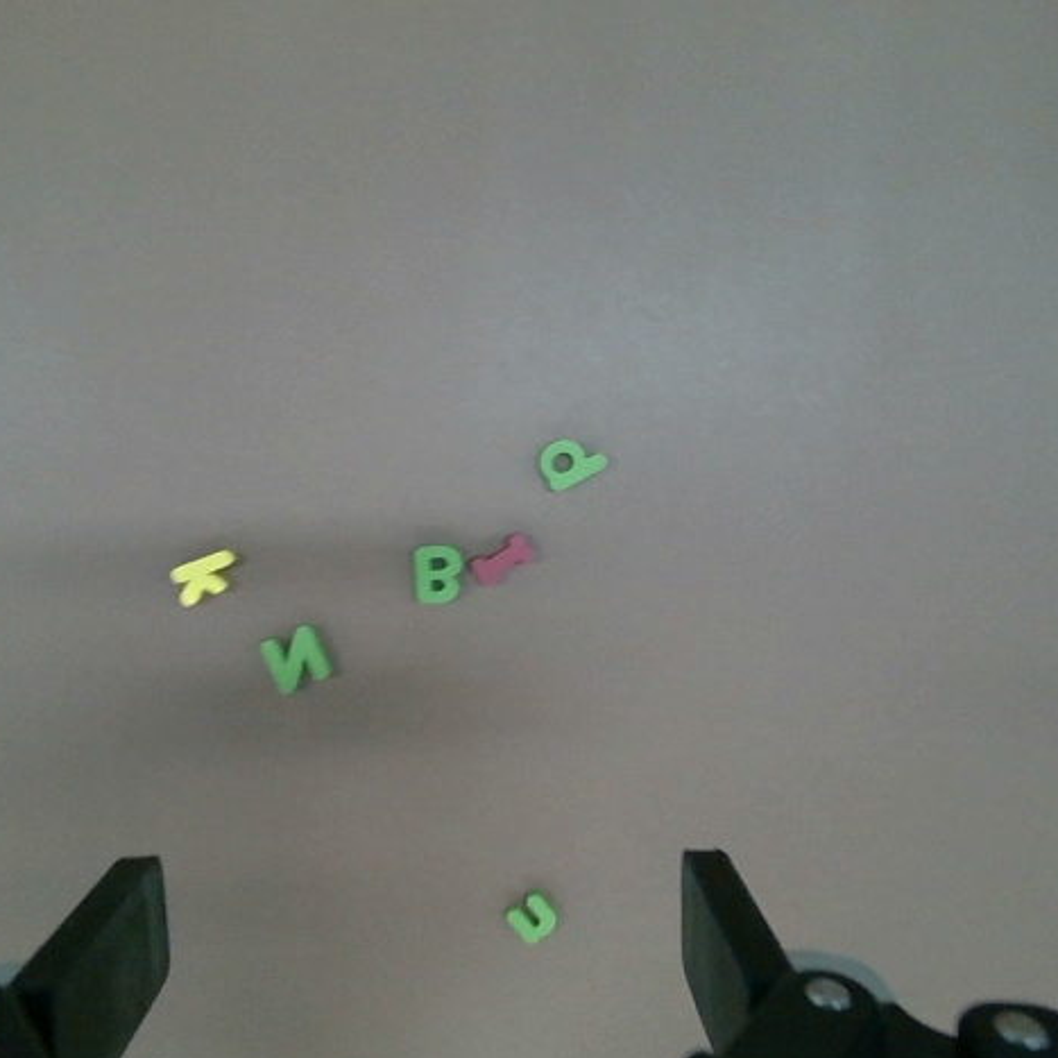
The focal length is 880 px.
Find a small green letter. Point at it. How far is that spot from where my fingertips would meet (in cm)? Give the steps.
Where the fingertips would meet: at (424, 866), depth ≈ 16.4 cm
Small green letter: at (436, 560), depth ≈ 47.3 cm
Ahead = object depth − fingertip depth = 47.3 − 16.4 = 30.9 cm
Right of the fingertips ≈ -1.4 cm
Down from the fingertips ≈ -5.3 cm
Total distance = √(ahead² + right² + down²) = √(30.9² + (-1.4)² + (-5.3)²) = 31.4 cm
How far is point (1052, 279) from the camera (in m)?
0.452
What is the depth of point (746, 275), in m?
0.455
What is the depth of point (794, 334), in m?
0.458
